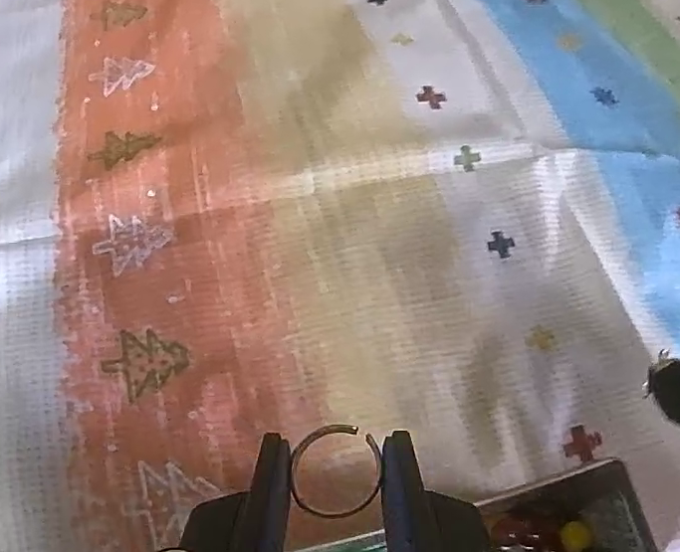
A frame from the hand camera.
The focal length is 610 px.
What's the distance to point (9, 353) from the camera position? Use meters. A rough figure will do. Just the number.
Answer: 0.26
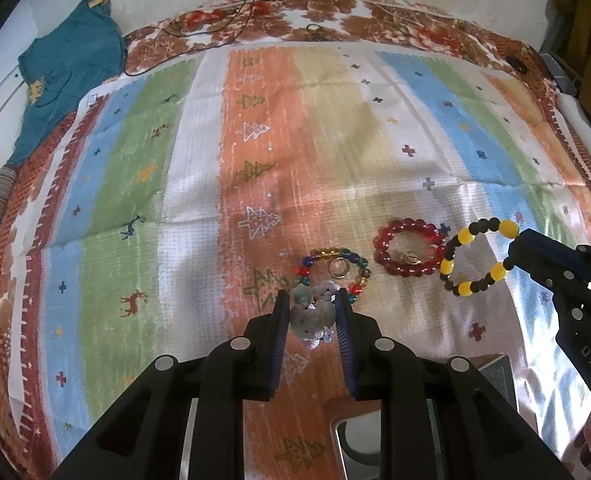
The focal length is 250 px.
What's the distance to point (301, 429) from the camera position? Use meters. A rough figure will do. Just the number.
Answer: 0.16
